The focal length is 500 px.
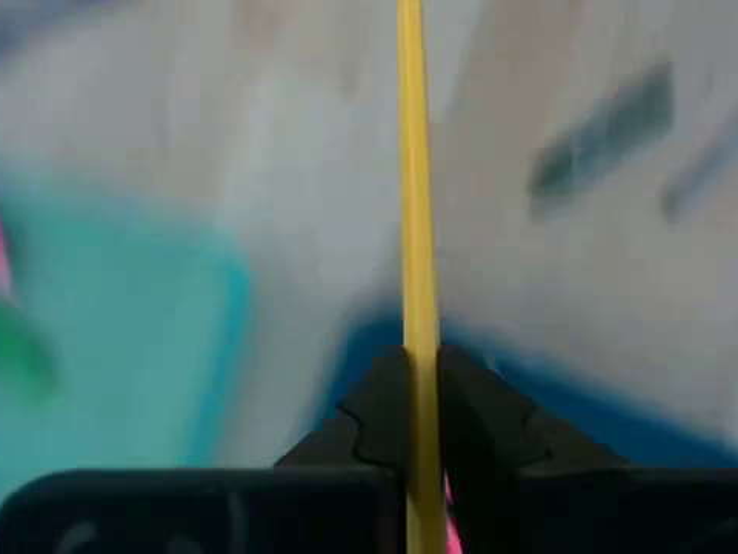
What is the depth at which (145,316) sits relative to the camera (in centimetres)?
25.7

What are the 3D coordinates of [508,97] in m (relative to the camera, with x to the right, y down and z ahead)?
(0.071, -0.092, 0.255)

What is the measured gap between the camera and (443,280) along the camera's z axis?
25.6 centimetres

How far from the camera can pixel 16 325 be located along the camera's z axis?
0.26m

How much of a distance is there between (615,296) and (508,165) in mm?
88

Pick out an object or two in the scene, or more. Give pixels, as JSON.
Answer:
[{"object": "pencil", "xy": [414, 171]}]

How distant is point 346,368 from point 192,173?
0.13 metres

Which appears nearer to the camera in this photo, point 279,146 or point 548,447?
point 548,447

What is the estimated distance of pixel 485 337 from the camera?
25.6 centimetres

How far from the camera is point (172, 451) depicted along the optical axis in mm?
258

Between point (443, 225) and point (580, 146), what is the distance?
0.267 ft

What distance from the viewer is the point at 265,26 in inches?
10.05

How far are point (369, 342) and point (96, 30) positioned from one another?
0.21 m

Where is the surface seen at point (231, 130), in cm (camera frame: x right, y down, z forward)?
(-7.0, -7.5, 25.6)

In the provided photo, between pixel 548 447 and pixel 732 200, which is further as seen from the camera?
pixel 732 200

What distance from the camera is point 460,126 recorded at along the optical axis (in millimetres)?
255

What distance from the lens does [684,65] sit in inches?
9.99
